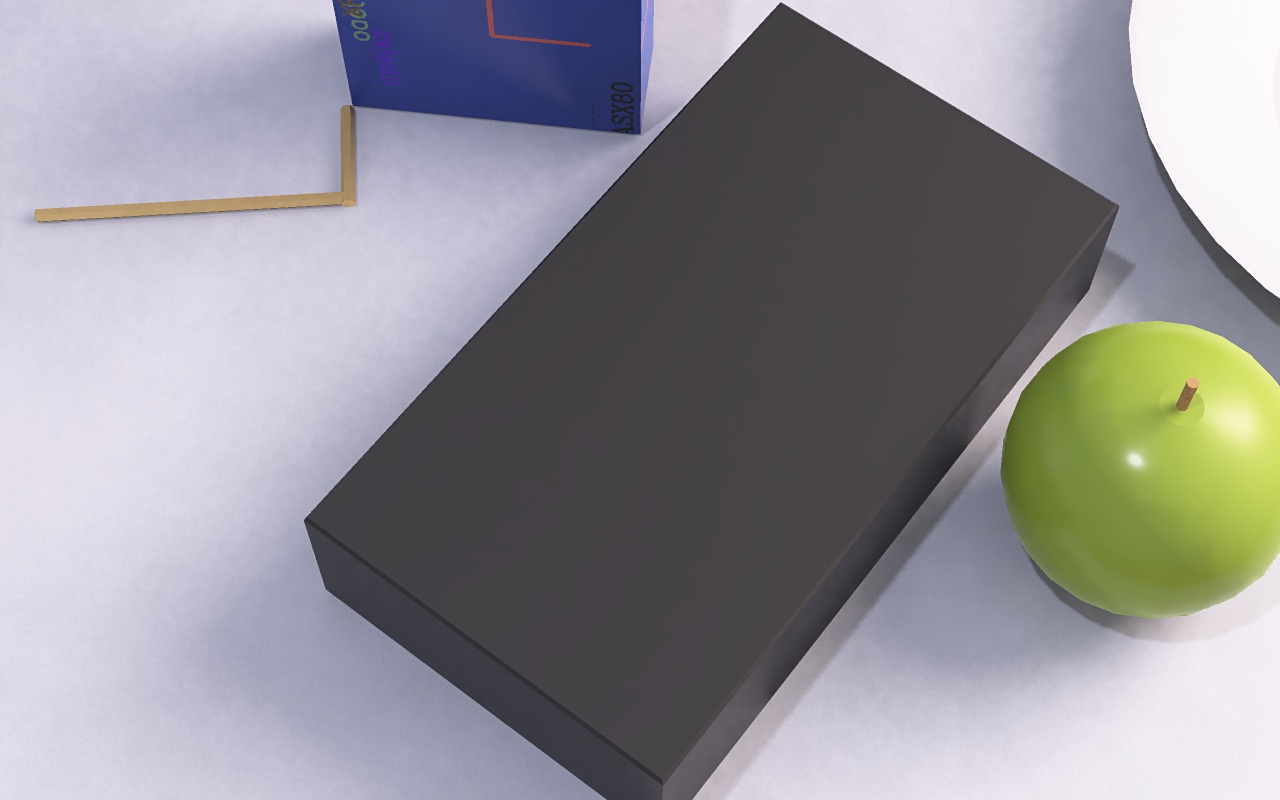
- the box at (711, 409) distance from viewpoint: 47.5 centimetres
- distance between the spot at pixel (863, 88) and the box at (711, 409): 9.3 centimetres
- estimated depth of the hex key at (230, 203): 54.2 centimetres
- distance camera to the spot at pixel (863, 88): 51.4 centimetres
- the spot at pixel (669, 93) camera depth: 56.2 centimetres
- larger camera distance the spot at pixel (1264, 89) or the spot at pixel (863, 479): the spot at pixel (1264, 89)
